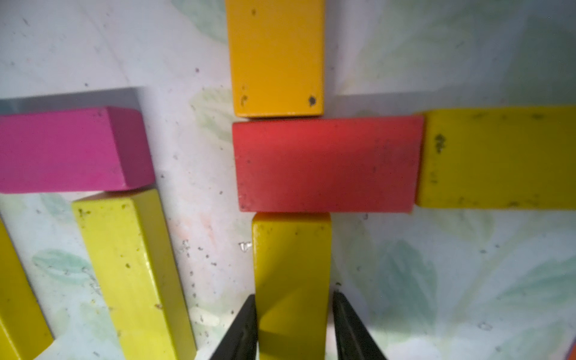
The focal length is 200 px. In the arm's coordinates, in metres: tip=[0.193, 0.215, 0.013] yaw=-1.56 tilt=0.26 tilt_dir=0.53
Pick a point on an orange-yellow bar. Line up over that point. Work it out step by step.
Orange-yellow bar: pixel (276, 56)
Spot straight below the gripper: (298, 300)
Error right in the picture ≈ -0.008 m
Error up in the picture ≈ 0.092 m
Picture right, in the arm's axes = (cos(yaw), sin(yaw)) = (cos(-1.56), sin(-1.56)) = (0.011, -1.000)
Picture up, in the arm's axes = (-sin(yaw), cos(yaw)) = (1.000, 0.011)
Move = error right × picture right + error up × picture up = -0.008 × (0.011, -1.000) + 0.092 × (1.000, 0.011) = (0.092, 0.009) m
Target = tip + move = (0.193, 0.215) + (0.092, 0.009) = (0.285, 0.224) m
Distance to move = √(0.092² + 0.009²) = 0.092 m
Lined up before the move (within 0.02 m)? 0.092 ≥ 0.02, so no
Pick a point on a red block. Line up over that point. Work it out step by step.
Red block: pixel (326, 164)
Spot straight below the gripper: (298, 300)
Error right in the picture ≈ 0.009 m
Error up in the picture ≈ 0.062 m
Picture right, in the arm's axes = (cos(yaw), sin(yaw)) = (cos(-1.56), sin(-1.56)) = (0.011, -1.000)
Picture up, in the arm's axes = (-sin(yaw), cos(yaw)) = (1.000, 0.011)
Move = error right × picture right + error up × picture up = 0.009 × (0.011, -1.000) + 0.062 × (1.000, 0.011) = (0.062, -0.008) m
Target = tip + move = (0.193, 0.215) + (0.062, -0.008) = (0.255, 0.207) m
Distance to move = √(0.062² + (-0.008)²) = 0.063 m
Lined up before the move (within 0.02 m)? 0.063 ≥ 0.02, so no
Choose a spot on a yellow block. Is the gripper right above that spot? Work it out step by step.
Yellow block: pixel (291, 265)
Spot straight below the gripper: (298, 300)
Error right in the picture ≈ -0.003 m
Error up in the picture ≈ 0.027 m
Picture right, in the arm's axes = (cos(yaw), sin(yaw)) = (cos(-1.56), sin(-1.56)) = (0.011, -1.000)
Picture up, in the arm's axes = (-sin(yaw), cos(yaw)) = (1.000, 0.011)
Move = error right × picture right + error up × picture up = -0.003 × (0.011, -1.000) + 0.027 × (1.000, 0.011) = (0.027, 0.003) m
Target = tip + move = (0.193, 0.215) + (0.027, 0.003) = (0.220, 0.218) m
Distance to move = √(0.027² + 0.003²) = 0.027 m
Lined up (within 0.02 m)? 0.027 ≥ 0.02, so no
